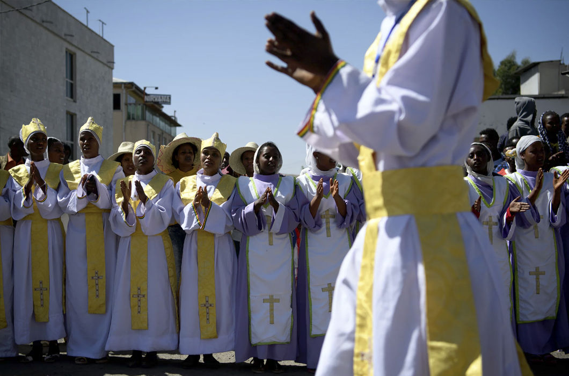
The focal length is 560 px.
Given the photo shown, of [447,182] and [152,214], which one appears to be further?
[152,214]

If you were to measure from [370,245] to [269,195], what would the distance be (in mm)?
3877

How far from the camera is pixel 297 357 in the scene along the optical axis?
6.37m

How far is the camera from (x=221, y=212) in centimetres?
638

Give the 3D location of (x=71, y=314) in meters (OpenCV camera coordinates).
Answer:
(-2.61, 1.55, 6.82)

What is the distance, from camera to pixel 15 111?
64.7ft

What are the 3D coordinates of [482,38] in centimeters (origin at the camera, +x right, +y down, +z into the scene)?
(77, -58, 215)

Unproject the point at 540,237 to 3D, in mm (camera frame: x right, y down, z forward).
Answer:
(2922, 560, 6344)

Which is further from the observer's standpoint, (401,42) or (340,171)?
(340,171)

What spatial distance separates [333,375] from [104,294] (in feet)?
17.1

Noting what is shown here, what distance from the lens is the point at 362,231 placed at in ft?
7.70

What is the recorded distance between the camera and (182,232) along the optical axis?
733cm

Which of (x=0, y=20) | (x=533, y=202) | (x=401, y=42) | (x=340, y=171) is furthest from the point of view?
(x=0, y=20)

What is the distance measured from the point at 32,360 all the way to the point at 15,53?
647 inches

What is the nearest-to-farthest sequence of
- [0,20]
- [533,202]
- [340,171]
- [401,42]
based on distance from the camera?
1. [401,42]
2. [533,202]
3. [340,171]
4. [0,20]

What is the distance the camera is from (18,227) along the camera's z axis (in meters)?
6.89

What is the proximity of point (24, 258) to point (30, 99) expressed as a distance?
630 inches

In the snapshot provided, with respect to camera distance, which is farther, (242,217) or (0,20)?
(0,20)

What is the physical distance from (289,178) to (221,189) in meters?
0.83

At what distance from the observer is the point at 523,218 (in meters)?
6.22

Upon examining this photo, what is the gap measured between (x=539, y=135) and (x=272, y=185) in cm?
430

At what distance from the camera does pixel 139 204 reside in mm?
6457

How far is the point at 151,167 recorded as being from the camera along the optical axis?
690 centimetres
